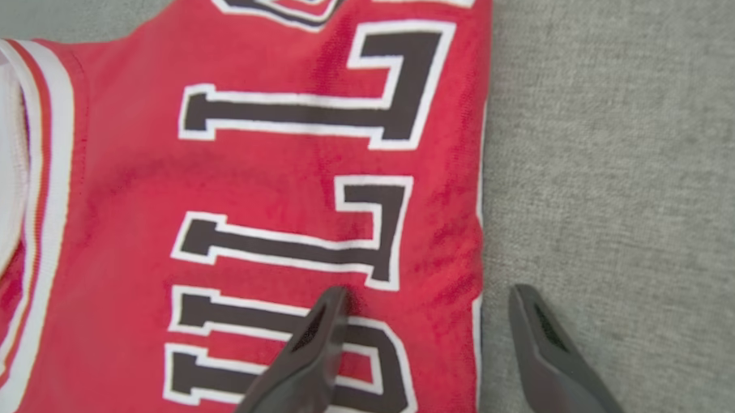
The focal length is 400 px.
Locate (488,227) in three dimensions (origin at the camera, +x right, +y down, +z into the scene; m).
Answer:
(0.031, 0.005, 0.100)

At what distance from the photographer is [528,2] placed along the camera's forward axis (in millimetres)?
113

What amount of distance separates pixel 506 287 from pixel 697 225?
0.142 ft

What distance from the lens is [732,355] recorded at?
67mm

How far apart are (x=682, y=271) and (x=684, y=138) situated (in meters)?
0.030

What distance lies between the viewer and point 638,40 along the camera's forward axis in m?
0.094

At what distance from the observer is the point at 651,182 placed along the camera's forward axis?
83 mm

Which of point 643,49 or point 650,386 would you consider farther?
point 643,49

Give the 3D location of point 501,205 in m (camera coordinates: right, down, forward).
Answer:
(0.034, 0.000, 0.100)

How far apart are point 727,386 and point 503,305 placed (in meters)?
0.048

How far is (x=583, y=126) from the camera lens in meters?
0.095

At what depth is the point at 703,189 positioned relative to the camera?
3.05 inches

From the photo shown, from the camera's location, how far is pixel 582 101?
97 millimetres

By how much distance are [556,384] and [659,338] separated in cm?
2.8

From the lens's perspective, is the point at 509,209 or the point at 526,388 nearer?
the point at 526,388

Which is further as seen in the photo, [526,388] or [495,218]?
[495,218]

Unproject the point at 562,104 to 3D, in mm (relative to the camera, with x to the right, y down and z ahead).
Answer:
(49, -26, 99)

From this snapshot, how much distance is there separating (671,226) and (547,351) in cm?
4.0

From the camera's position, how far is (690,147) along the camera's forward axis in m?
0.081

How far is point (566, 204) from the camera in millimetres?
92
